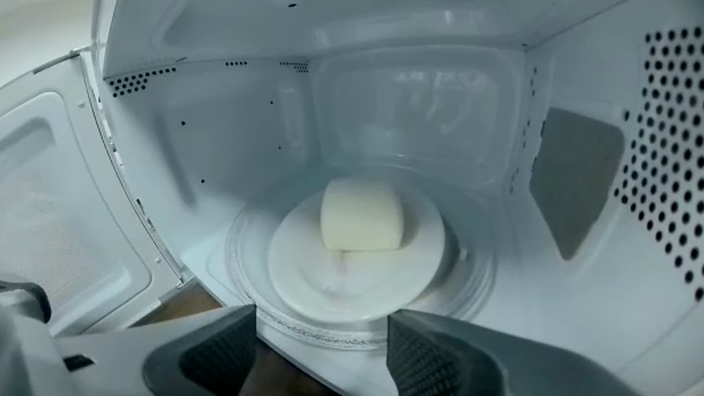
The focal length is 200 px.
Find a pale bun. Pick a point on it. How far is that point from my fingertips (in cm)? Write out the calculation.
Where the fingertips would meet: at (313, 309), depth ≈ 10.7 cm
Pale bun: at (363, 214), depth ≈ 13.8 cm
Forward = object depth - fingertip depth = 13.8 - 10.7 = 3.1 cm
Right of the fingertips ≈ 3.3 cm
Down from the fingertips ≈ -5.3 cm
Straight-line distance = √(forward² + right² + down²) = √(3.1² + 3.3² + (-5.3)²) = 7.0 cm
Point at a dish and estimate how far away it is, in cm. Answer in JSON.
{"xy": [302, 270], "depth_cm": 14.7}
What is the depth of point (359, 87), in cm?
25.3
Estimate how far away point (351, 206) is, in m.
0.141
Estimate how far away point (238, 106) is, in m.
0.207
